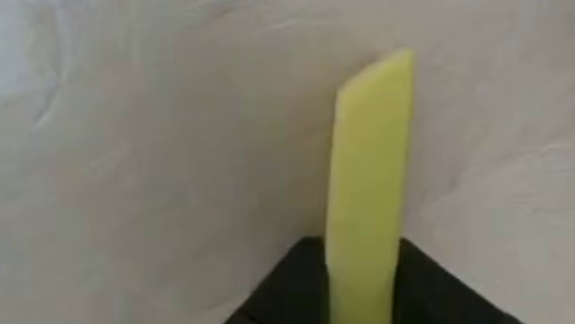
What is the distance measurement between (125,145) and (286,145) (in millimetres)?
29

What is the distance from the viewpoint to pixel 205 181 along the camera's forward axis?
0.352 ft

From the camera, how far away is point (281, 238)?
112 mm

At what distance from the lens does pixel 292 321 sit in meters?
0.072

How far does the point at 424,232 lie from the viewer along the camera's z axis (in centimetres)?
11.8

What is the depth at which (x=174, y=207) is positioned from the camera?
0.107 m

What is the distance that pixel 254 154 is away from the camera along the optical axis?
0.108 metres

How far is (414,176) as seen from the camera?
11.5cm

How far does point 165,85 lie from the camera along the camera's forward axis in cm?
10.2

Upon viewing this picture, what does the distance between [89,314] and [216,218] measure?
0.029 metres

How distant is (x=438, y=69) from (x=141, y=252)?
6.5 centimetres

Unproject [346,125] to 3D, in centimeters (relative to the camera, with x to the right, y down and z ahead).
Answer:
(1.0, -0.6, 9.9)

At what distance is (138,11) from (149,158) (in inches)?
1.00

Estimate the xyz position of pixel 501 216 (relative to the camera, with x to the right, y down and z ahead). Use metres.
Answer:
(0.044, 0.011, 0.121)

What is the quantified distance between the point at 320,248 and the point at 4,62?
0.061 metres

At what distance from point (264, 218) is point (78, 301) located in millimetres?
37

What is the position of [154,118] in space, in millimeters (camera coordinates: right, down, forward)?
(-23, -8, 103)

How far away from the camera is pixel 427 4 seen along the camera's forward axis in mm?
109
